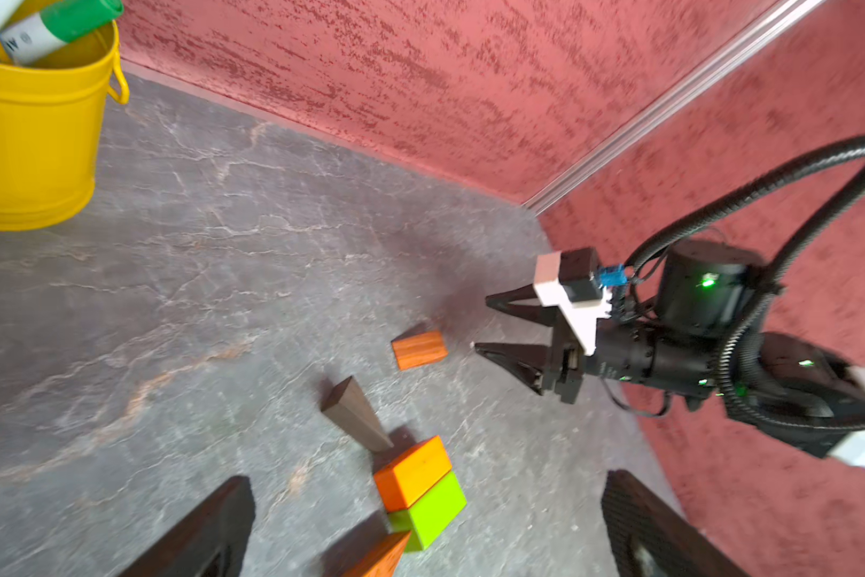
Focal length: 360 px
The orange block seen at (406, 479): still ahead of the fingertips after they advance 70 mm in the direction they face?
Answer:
Yes.
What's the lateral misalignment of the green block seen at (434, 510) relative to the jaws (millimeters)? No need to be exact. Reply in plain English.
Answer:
The left-right offset of the green block seen at (434, 510) with respect to the end effector is 5 mm right.
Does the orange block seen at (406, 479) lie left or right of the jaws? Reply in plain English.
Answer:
Compared with the jaws, the orange block seen at (406, 479) is off to the left.
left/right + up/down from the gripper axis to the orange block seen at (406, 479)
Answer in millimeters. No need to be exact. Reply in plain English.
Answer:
The in-plane displacement from the gripper axis to the orange block seen at (406, 479) amounts to 18 mm left and 171 mm down.
